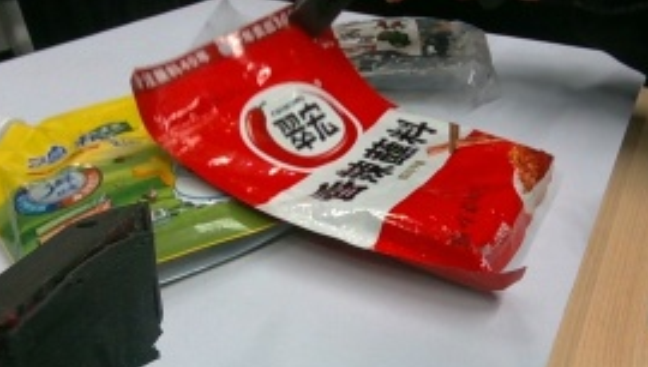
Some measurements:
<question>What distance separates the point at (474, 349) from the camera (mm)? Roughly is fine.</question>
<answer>200 mm</answer>
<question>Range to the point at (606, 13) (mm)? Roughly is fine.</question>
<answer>330 mm</answer>
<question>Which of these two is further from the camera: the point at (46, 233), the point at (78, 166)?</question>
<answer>the point at (78, 166)</answer>
